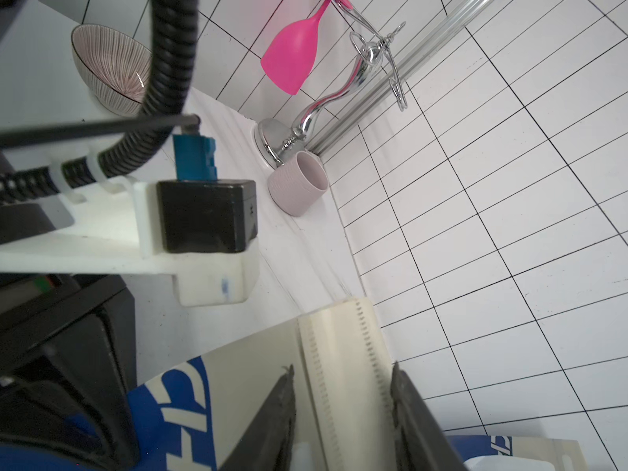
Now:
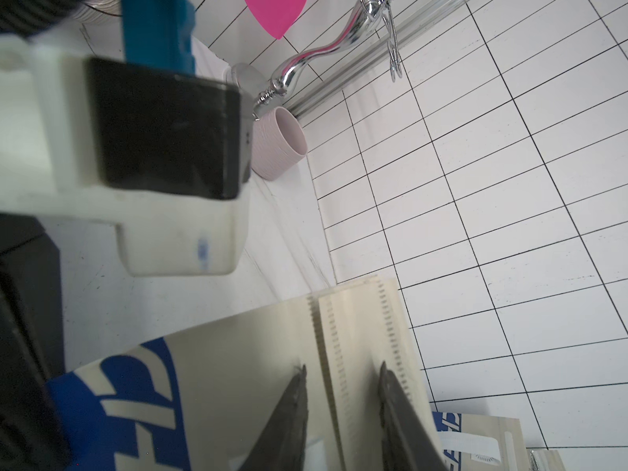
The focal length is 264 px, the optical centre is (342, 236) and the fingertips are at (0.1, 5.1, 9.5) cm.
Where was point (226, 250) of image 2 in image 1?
[240, 285]
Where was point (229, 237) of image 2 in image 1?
[241, 276]
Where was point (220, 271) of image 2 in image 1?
[237, 300]
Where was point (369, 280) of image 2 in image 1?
[348, 299]
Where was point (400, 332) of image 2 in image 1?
[376, 346]
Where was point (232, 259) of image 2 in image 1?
[244, 291]
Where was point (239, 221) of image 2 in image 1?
[248, 265]
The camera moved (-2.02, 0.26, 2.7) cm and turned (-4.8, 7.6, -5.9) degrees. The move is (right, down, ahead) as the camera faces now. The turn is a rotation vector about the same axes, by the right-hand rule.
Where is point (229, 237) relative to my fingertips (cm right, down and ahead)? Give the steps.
Same point in image 1: (241, 276)
Lens distortion: small, but non-square pixels can throw off triangulation
Depth ≈ 7.5 cm
Right of the camera = (x - centre x) · depth / focal length = (229 - 342) · 7.5 / 264 = -3.2 cm
Down from the camera = (y - centre y) · depth / focal length = (237 - 236) · 7.5 / 264 = 0.0 cm
From the fingertips = (right, down, depth) - fingertips = (-3.2, 0.0, 7.5) - (0.1, 5.1, 9.5) = (-3.3, -5.1, -2.0) cm
Between the fingers? no
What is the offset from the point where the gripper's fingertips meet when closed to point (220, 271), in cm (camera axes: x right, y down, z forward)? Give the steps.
Same point in image 1: (237, 300)
Lens distortion: small, but non-square pixels can throw off triangulation
Depth ≈ 7.8 cm
Right of the camera = (x - centre x) · depth / focal length = (220 - 342) · 7.8 / 264 = -3.6 cm
Down from the camera = (y - centre y) · depth / focal length = (271 - 236) · 7.8 / 264 = 1.0 cm
From the fingertips = (right, down, depth) - fingertips = (-3.6, 1.0, 7.8) - (0.1, 5.1, 9.5) = (-3.7, -4.1, -1.7) cm
Between the fingers? no
